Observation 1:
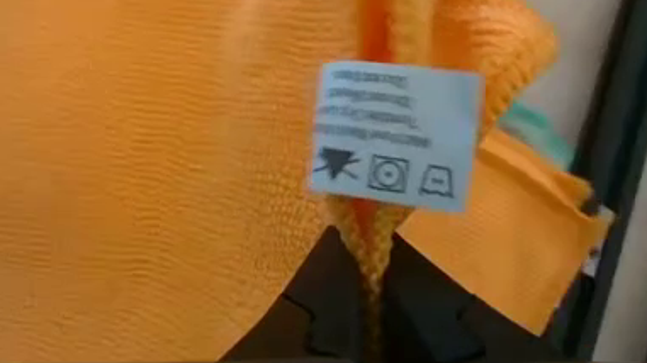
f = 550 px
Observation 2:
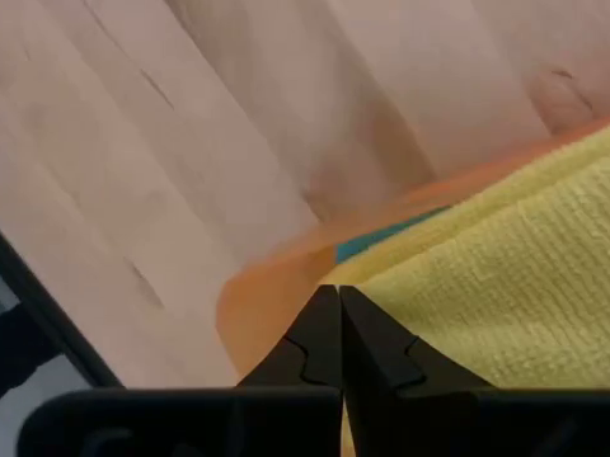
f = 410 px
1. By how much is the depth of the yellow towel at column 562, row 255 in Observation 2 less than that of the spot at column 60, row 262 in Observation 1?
6.3 centimetres
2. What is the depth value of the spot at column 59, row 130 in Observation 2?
19.0 centimetres
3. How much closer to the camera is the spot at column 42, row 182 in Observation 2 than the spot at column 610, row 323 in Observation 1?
3.0 centimetres
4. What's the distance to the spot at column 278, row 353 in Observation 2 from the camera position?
6.9 centimetres
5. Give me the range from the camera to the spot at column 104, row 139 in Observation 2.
18.7 centimetres
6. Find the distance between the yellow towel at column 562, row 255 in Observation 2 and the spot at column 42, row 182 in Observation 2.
21.7 centimetres
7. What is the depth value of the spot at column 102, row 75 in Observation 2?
17.9 centimetres
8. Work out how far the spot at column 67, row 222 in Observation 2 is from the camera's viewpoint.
20.2 centimetres
